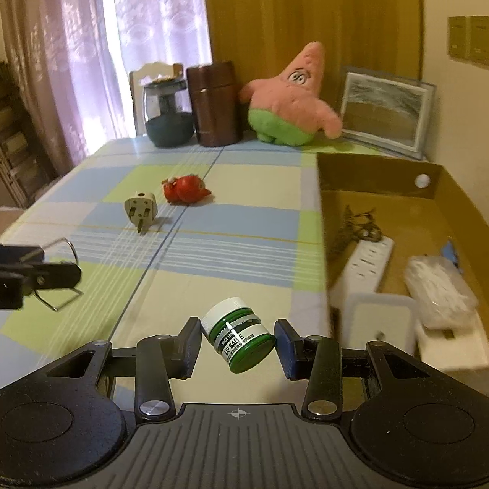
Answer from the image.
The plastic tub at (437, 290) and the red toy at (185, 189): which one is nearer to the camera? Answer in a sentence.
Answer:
Of the plastic tub at (437, 290) and the red toy at (185, 189), the one in front from the camera's view is the plastic tub.
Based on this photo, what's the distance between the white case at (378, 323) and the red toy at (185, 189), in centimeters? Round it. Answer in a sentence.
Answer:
distance from the white case at (378, 323) to the red toy at (185, 189) is roughly 32 centimeters
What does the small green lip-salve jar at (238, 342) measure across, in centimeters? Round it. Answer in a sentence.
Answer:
The width of the small green lip-salve jar at (238, 342) is 3 centimeters.
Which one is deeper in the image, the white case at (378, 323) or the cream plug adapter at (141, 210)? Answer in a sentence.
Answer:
Depth comparison of the cream plug adapter at (141, 210) and the white case at (378, 323): the farther is the cream plug adapter.
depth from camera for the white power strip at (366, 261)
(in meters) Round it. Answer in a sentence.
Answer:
The distance from the camera to the white power strip at (366, 261) is 0.28 meters.
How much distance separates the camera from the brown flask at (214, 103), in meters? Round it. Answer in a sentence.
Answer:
The brown flask at (214, 103) is at a depth of 0.55 meters.
